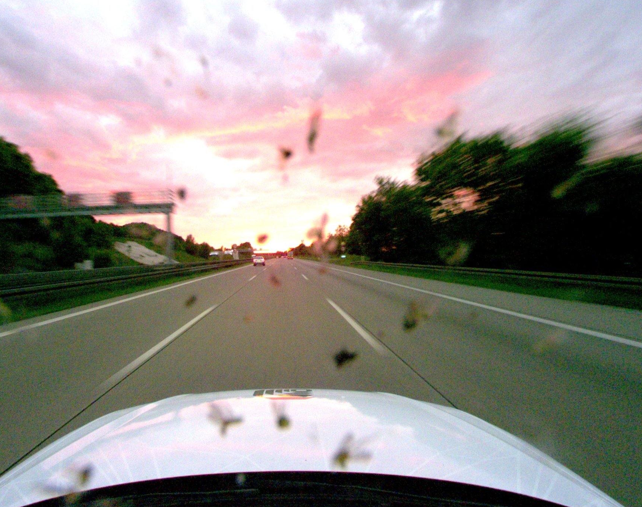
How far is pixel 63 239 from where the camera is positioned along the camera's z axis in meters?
53.3

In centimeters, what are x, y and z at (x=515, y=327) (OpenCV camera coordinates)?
(383, 147, 776)

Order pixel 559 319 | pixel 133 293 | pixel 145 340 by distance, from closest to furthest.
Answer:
pixel 145 340 < pixel 559 319 < pixel 133 293

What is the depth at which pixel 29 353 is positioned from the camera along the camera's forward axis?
539 centimetres

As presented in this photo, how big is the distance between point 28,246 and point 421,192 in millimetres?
55367

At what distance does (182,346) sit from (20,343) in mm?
3169

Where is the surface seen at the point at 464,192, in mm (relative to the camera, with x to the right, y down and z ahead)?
(10385, -4442, 28229)

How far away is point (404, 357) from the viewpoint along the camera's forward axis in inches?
220

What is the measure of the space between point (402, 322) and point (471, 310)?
2738 millimetres

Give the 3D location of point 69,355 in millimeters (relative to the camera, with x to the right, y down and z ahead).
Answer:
(-4080, 1634, 5372)

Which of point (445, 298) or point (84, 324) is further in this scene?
point (445, 298)

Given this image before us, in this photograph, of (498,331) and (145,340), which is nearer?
(145,340)

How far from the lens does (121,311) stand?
9.94 metres

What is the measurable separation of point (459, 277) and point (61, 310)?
18056mm

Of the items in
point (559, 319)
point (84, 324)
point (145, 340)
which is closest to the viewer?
point (145, 340)

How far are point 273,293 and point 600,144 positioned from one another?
1756 cm

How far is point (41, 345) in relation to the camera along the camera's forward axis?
5925mm

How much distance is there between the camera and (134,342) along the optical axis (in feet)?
20.4

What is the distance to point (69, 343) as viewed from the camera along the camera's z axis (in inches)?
242

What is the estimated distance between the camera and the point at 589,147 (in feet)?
63.2

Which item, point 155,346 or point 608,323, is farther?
point 608,323

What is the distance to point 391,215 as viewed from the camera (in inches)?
1603

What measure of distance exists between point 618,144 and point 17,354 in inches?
952
